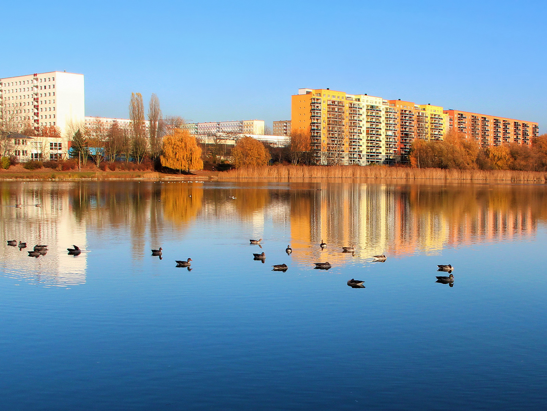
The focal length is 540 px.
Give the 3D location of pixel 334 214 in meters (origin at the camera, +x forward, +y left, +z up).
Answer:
(26.71, -2.99, -0.44)

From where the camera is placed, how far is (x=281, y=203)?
106 ft

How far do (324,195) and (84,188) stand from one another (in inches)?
812

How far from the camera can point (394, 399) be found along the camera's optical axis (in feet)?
20.3

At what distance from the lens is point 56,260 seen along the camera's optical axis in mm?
13981

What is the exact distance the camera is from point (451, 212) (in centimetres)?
2854

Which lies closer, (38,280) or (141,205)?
(38,280)

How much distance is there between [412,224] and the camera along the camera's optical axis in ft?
75.9

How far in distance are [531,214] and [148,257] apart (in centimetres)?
2195

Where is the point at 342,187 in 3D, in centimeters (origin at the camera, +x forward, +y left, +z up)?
(5435, -688, 181)

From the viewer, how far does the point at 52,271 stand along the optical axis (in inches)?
497

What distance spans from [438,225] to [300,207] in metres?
8.84

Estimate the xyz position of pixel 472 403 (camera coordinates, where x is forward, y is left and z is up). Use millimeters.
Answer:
(6093, -2241, -2228)

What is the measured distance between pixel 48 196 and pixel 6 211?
10.2 metres

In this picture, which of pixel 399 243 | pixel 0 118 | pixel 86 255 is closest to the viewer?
pixel 86 255

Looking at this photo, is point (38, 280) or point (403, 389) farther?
point (38, 280)

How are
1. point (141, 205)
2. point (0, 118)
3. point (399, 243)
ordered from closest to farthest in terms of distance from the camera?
1. point (399, 243)
2. point (141, 205)
3. point (0, 118)

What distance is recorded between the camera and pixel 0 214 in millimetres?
24466

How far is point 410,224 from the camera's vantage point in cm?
2312

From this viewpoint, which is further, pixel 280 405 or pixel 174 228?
pixel 174 228

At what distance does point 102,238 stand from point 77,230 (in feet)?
7.22

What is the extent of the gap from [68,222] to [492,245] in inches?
631

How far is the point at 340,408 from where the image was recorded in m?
5.93
